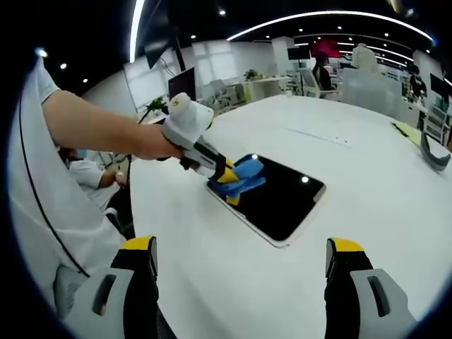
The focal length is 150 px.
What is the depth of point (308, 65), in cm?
275.8
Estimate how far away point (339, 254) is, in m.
0.066
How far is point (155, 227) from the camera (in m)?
0.272
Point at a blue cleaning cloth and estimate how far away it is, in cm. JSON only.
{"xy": [248, 169], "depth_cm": 30.7}
